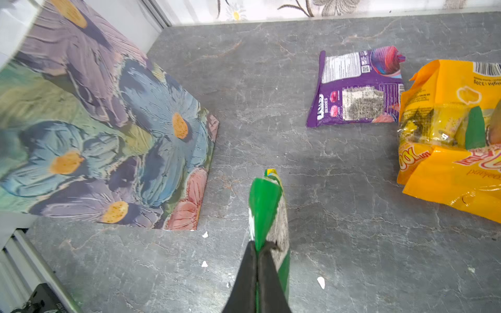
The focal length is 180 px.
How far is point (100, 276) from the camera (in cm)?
33.9
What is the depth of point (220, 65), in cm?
46.5
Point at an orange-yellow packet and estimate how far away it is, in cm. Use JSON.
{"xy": [449, 109], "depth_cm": 20.6}
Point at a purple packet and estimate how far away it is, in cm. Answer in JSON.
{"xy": [361, 83], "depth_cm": 28.6}
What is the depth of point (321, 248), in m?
0.246
